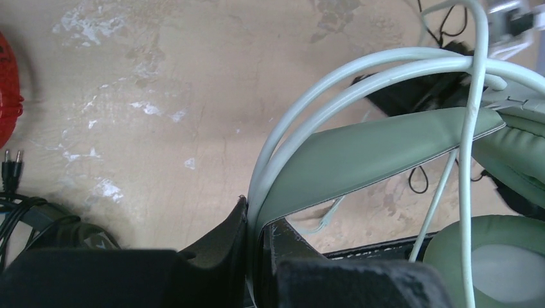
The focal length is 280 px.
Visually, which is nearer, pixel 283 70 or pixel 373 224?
pixel 283 70

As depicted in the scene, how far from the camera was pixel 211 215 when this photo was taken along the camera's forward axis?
42.3cm

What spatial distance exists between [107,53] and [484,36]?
39.1 cm

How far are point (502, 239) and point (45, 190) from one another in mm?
471

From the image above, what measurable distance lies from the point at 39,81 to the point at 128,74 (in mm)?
98

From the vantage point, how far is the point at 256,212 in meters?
0.110

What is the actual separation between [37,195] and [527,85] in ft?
1.550

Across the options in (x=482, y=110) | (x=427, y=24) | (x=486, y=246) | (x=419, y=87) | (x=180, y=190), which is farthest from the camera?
(x=427, y=24)

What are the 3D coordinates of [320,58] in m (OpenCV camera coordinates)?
(0.071, -0.160, 0.447)

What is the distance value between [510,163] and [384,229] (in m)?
0.439

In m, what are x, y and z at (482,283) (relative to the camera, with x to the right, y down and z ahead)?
(0.127, 0.078, 0.168)

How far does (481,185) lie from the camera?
0.622 meters

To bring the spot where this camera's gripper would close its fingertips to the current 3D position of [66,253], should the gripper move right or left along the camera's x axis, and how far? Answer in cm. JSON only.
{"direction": "left", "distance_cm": 1.9}

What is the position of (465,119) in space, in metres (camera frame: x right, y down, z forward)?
(0.078, -0.015, 0.113)

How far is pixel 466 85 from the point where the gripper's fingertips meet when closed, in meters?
0.266

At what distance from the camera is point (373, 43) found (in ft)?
1.565

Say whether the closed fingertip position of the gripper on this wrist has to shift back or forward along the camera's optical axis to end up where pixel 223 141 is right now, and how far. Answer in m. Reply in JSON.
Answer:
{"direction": "forward", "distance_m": 0.265}

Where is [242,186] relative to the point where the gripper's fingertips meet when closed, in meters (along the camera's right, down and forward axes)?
(-0.046, 0.022, 0.285)

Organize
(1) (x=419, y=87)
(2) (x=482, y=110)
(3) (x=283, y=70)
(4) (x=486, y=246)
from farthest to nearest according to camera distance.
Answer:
(3) (x=283, y=70) → (1) (x=419, y=87) → (4) (x=486, y=246) → (2) (x=482, y=110)

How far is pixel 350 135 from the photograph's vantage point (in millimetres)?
121

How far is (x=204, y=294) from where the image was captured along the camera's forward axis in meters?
0.053

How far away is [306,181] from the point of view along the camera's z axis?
0.360 ft

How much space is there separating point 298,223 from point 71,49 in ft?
1.329

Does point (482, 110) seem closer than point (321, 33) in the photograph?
Yes

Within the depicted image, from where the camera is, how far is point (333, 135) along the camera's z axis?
0.124 meters

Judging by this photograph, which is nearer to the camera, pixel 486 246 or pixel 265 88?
pixel 486 246

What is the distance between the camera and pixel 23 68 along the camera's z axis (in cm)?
32.2
